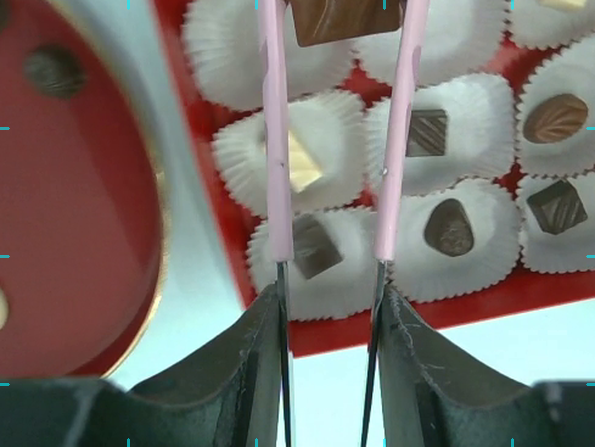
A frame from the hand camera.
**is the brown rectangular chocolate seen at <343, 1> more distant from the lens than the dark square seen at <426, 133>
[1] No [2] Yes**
[1]

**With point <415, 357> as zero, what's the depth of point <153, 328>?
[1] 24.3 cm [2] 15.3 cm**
[1]

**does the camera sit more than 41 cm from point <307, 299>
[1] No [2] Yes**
[1]

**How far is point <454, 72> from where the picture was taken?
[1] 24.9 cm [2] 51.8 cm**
[1]

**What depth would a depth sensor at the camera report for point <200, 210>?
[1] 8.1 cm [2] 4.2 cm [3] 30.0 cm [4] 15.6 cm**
[3]

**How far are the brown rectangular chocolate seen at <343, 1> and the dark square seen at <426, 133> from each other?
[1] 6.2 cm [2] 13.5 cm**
[2]

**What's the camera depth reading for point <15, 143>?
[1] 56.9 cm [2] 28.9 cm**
[2]

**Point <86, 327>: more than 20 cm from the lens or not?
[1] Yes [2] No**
[1]

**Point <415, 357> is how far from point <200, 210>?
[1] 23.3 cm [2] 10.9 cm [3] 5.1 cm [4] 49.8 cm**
[1]

